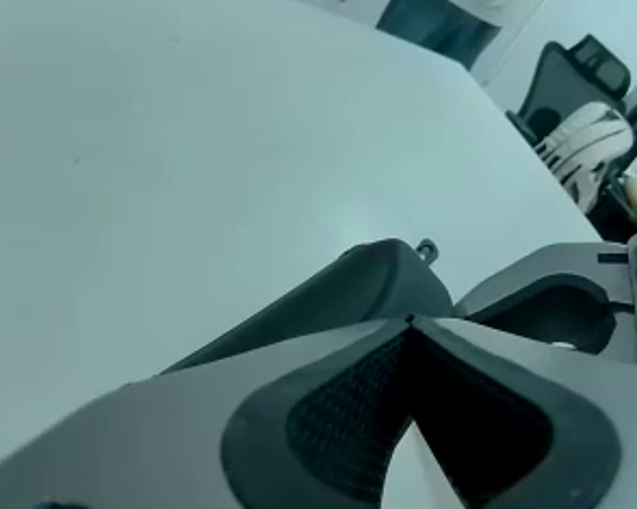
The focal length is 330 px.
(1) How far does the camera sit from the spot at (534, 163)?
Solution: The spot at (534, 163) sits about 15.4 inches away.
(2) Compute the depth of the spot at (518, 33) in camera coordinates.
Solution: 65.7 inches from the camera.
(3) Which one is closer up, the spot at (176, 128) or the spot at (109, 291)?
Solution: The spot at (109, 291) sits closer.
(4) So how far away from us is the spot at (232, 109) in this picture?
Solution: About 9.3 inches.
